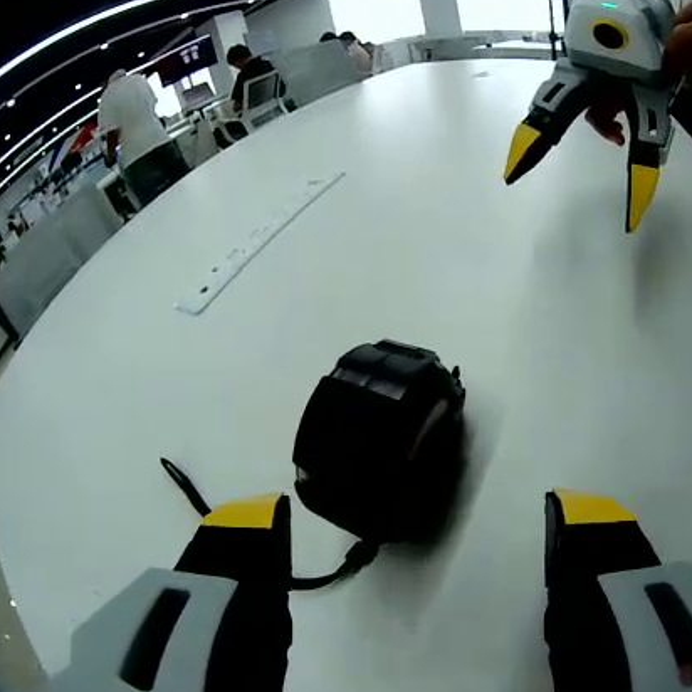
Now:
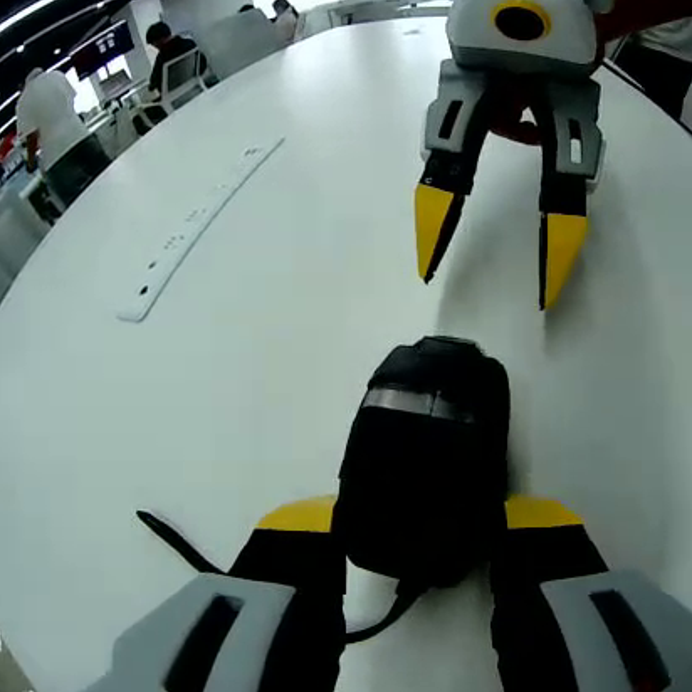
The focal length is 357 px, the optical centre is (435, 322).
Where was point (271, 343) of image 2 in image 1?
[304, 346]
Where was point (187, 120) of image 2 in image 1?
[265, 140]
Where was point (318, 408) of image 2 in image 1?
hidden
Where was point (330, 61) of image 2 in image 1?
[402, 98]
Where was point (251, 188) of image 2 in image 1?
[312, 214]
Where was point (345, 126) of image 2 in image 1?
[403, 165]
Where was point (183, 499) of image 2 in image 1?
[204, 458]
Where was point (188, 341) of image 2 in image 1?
[237, 335]
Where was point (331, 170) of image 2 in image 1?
[383, 205]
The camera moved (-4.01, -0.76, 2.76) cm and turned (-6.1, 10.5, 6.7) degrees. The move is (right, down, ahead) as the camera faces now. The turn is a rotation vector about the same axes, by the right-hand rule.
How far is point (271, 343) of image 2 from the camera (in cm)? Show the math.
In image 1: (304, 346)
Lens distortion: too large to triangulate
Depth ≈ 21.1 cm
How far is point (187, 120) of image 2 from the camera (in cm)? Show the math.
In image 1: (265, 140)
Lens distortion: too large to triangulate
Depth ≈ 59.6 cm
